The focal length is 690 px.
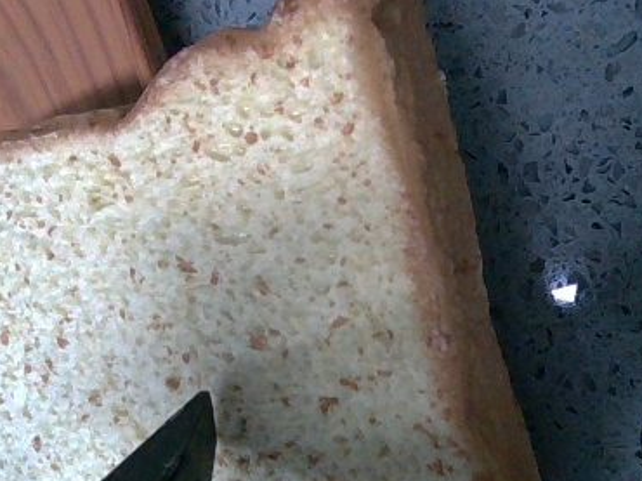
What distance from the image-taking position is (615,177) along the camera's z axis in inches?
4.11

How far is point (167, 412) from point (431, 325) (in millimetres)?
49

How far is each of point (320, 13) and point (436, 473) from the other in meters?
0.060

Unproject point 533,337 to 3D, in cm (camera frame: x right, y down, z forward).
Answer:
(3.6, 1.6, 11.5)

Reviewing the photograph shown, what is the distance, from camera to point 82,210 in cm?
11.1

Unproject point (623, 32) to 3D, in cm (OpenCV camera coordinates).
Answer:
(4.5, -3.1, 10.0)

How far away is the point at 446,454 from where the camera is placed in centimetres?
8.7

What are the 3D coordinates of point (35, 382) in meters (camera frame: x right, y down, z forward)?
(-0.052, 0.026, 0.127)

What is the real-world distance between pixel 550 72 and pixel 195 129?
0.055 m

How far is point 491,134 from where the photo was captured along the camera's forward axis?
111mm

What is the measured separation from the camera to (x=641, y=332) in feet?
0.351

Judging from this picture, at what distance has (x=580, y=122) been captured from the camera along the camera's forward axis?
0.105 m

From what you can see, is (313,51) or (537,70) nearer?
(313,51)

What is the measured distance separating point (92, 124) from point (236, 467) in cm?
5.7

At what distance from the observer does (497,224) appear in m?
0.114

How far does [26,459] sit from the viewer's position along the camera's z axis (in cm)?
13.4

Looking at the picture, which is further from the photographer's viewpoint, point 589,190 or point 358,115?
point 589,190

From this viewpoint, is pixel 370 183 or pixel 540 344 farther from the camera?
pixel 540 344

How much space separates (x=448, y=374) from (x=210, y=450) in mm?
35

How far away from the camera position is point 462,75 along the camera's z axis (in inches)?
4.40
